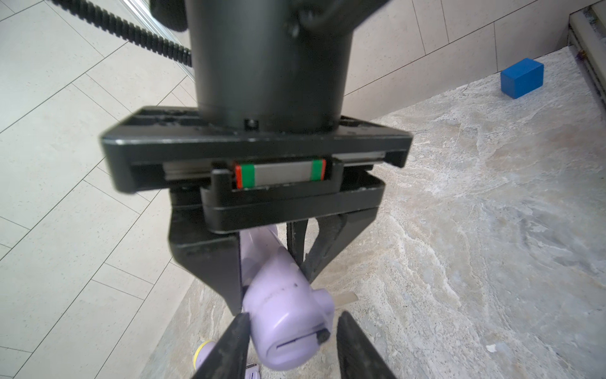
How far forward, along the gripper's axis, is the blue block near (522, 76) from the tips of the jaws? Approx. 9.8 inches
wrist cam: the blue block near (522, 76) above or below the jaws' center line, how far 3.8 inches up
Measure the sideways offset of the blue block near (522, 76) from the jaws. 11.6 inches right
